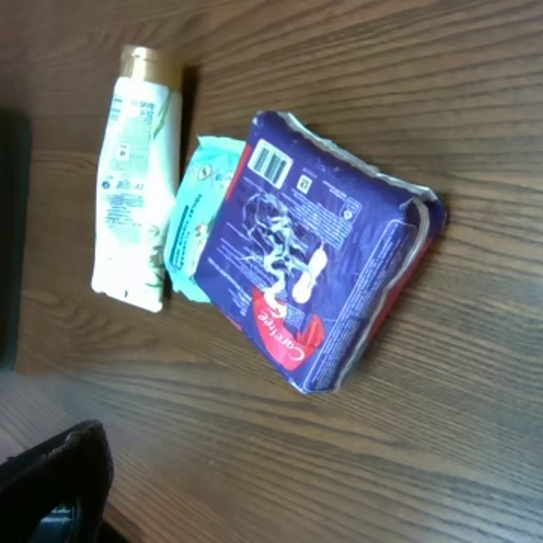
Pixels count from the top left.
Question: Which is closer, the teal packet located at x=216, y=157 or the purple packet located at x=326, y=228, to the gripper fingertips? Answer in a sentence.
Answer: Relative to the fingertips, the closer of the teal packet located at x=216, y=157 and the purple packet located at x=326, y=228 is the purple packet.

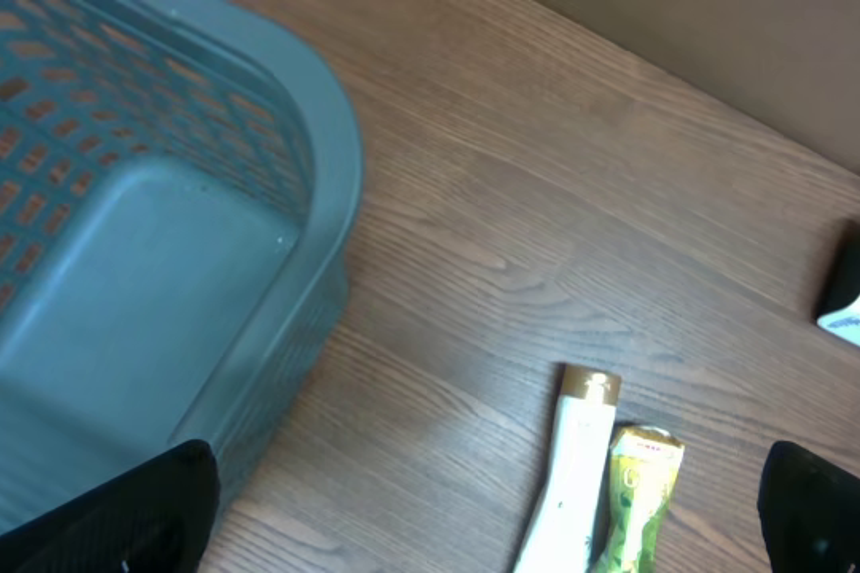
Question: Which is closer, the pale green packet or the blue-grey basket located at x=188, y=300, to the gripper fingertips? Answer in a sentence.
Answer: Relative to the fingertips, the closer of the pale green packet and the blue-grey basket is the pale green packet.

